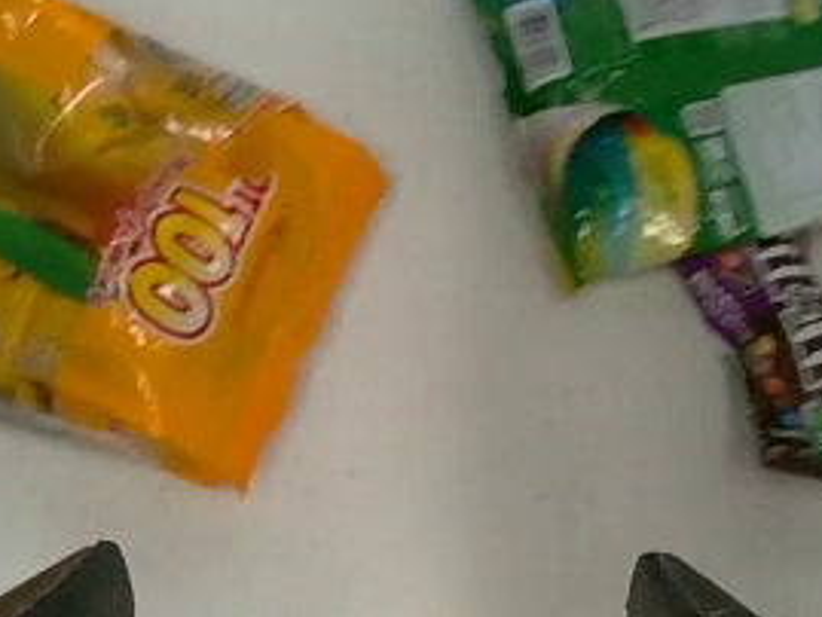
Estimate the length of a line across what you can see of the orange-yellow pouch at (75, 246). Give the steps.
Physical size ≈ 13.2 cm
Edge pixels: (1, 400), (170, 54)
Size in pixels = √((170 − 1)² + (400 − 54)²) = 385 px
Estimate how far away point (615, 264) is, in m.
0.434
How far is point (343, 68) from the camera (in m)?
0.461
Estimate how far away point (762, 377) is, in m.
0.426
